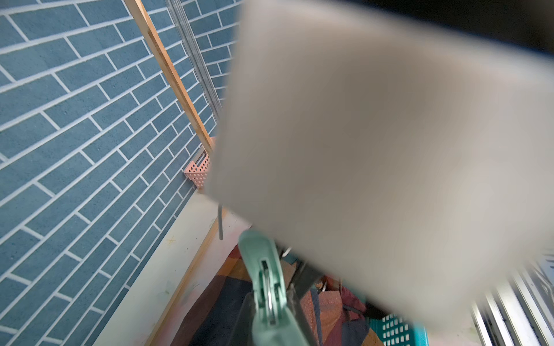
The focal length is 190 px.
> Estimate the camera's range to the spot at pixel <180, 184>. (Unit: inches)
Its depth is about 25.0 in.
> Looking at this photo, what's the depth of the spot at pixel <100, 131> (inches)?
17.0 in from the camera.
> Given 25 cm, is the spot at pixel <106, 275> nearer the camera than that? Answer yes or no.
no
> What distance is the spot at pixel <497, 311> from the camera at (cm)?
I'd say 30.3 cm.
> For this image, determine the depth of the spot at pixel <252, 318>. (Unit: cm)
I'd estimate 6.9 cm.
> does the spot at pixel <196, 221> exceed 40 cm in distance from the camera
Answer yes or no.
yes
